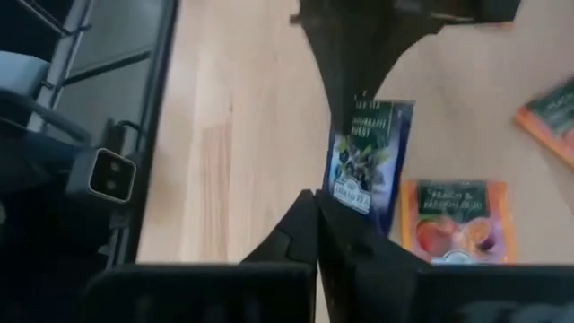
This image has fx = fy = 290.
How far from the camera would you say point (431,213) is? [centimeters]
20
the peach sachet at (453,220) further than 36 cm from cam
no
how far away is point (27,48) from the camera in this shot
[centimeters]
199
Report the depth value at point (240,210). [centimeters]
25
Which object lies further away from the lens, point (530,49) or point (456,257)?
point (530,49)
